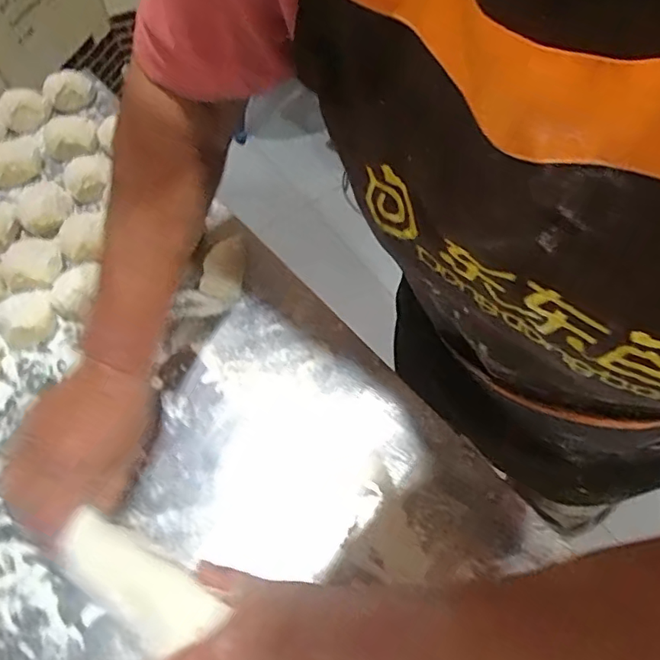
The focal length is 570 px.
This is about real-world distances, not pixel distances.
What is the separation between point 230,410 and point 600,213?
34.8 cm

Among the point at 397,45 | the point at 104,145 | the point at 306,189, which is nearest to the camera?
the point at 397,45

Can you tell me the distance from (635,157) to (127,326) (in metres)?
0.332

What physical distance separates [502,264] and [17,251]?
1.481 feet

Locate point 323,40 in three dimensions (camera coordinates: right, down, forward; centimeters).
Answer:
(-0.3, -12.9, 24.4)

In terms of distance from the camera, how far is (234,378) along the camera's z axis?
485mm

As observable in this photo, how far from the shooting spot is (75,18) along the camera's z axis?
1.258 metres

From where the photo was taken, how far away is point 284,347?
0.501m

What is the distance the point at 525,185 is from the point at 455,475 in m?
0.301

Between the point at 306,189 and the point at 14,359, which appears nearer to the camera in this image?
the point at 14,359

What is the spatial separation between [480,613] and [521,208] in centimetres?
21.0

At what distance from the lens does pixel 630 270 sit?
0.684 ft

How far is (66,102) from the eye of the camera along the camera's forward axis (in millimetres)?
614

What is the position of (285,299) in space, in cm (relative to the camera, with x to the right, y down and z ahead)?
(-4.1, -2.9, 52.1)

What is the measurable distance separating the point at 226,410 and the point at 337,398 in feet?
0.307

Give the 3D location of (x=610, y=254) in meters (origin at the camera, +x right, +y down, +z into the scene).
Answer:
(0.103, -0.028, 0.208)

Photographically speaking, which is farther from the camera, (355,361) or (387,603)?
(355,361)

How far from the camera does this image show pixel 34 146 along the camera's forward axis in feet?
1.945

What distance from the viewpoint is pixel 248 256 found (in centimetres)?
54.2

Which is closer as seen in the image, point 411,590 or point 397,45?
point 397,45

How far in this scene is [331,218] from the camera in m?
1.665

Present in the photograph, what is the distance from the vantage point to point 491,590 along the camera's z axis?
0.998 feet

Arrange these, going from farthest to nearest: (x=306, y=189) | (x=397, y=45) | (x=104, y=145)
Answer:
(x=306, y=189), (x=104, y=145), (x=397, y=45)
